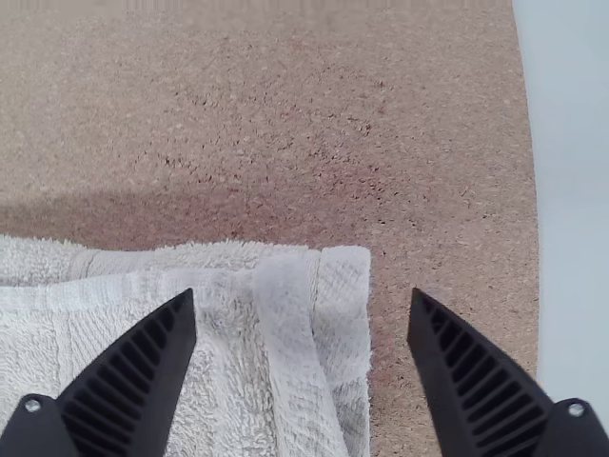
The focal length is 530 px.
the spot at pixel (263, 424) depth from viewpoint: 15.5 centimetres
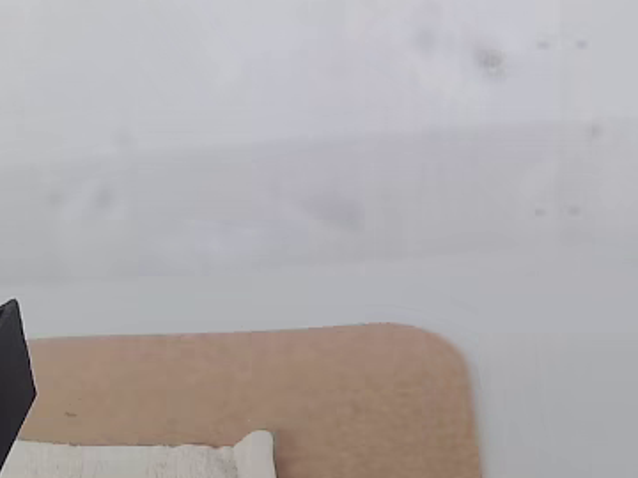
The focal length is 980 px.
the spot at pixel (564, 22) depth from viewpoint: 72.7 centimetres
